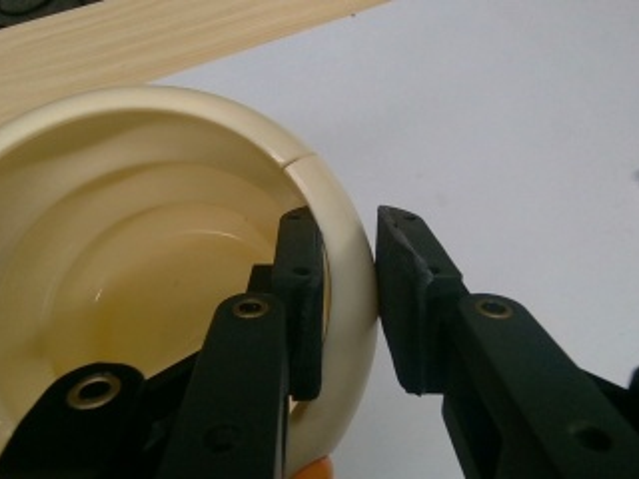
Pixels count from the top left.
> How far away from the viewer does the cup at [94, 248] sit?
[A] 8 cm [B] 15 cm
[B] 15 cm
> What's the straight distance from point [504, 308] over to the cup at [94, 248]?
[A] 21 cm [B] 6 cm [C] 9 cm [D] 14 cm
[D] 14 cm
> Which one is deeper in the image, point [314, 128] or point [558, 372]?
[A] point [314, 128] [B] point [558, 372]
[A] point [314, 128]
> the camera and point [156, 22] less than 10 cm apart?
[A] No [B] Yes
[A] No
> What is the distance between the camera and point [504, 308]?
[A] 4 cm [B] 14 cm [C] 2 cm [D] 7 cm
[D] 7 cm
